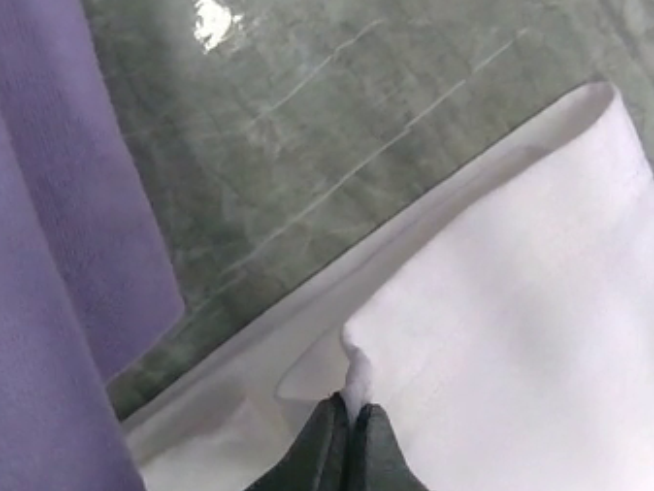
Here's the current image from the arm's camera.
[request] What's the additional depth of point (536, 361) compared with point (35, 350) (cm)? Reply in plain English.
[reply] I'd say 9.6 centimetres.
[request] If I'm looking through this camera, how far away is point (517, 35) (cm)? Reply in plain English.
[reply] Depth: 17.8 centimetres.
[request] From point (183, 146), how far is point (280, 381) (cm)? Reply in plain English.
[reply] Approximately 5.9 centimetres.
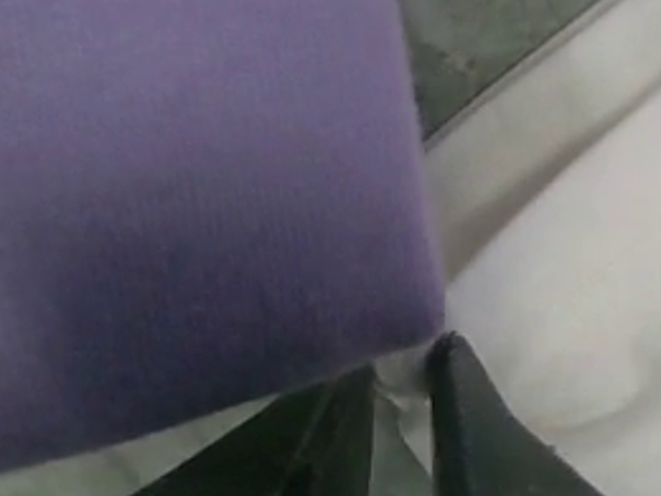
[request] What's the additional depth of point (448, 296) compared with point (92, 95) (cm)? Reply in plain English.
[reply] I'd say 9.3 centimetres.
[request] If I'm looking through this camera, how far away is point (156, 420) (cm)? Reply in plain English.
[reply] Depth: 8.2 centimetres.
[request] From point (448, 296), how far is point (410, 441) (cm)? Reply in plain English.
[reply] Approximately 2.7 centimetres.
